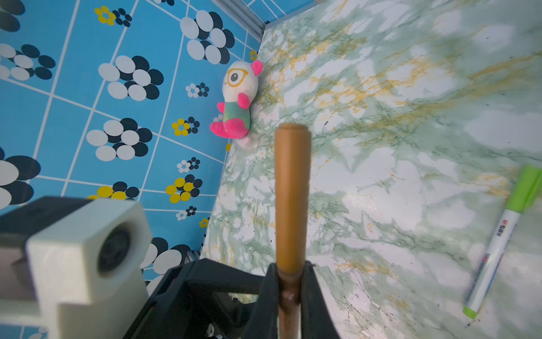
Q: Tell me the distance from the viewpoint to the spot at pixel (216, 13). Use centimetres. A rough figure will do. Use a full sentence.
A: The estimated depth of the spot at pixel (216, 13) from the camera is 54 cm.
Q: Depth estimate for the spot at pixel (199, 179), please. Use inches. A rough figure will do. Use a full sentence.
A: In this image, the depth of the spot at pixel (199, 179) is roughly 24 in.
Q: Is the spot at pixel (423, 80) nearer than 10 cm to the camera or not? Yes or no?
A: No
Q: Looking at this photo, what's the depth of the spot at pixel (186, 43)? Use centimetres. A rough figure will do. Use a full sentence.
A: The range from the camera to the spot at pixel (186, 43) is 51 cm.
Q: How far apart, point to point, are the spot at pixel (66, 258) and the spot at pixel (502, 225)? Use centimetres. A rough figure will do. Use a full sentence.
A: The real-world distance between the spot at pixel (66, 258) and the spot at pixel (502, 225) is approximately 29 cm.
